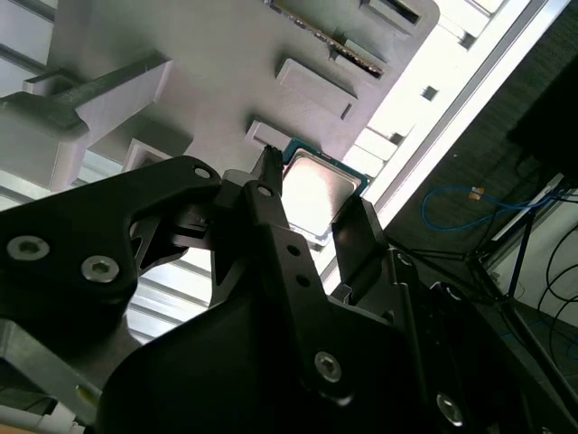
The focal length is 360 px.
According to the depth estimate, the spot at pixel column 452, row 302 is 0.11 m from the camera.
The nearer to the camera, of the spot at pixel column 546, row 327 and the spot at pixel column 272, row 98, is the spot at pixel column 272, row 98.
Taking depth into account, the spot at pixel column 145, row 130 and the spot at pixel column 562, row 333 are 1.78 m apart.
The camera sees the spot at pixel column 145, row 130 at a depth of 0.26 m.
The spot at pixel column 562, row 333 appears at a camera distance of 1.44 m.
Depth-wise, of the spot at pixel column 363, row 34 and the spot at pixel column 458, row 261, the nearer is the spot at pixel column 363, row 34.
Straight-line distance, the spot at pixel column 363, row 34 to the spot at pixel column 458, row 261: 1.27 m.
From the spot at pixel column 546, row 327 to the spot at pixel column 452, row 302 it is 1.69 m.
